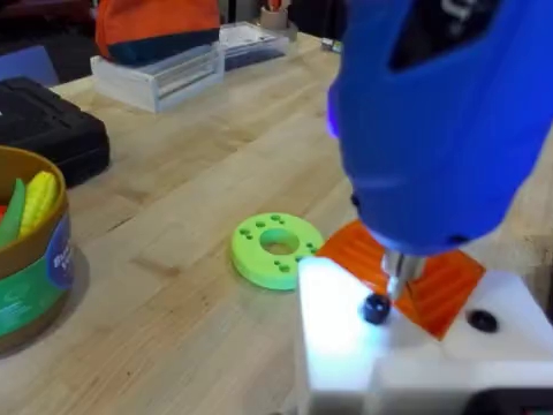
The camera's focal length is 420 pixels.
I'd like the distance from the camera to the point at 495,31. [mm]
81
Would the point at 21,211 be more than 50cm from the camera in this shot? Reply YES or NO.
NO
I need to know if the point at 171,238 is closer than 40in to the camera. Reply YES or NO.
YES
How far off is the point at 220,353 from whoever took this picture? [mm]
315
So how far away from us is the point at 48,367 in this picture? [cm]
29
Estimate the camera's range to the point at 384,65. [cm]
10
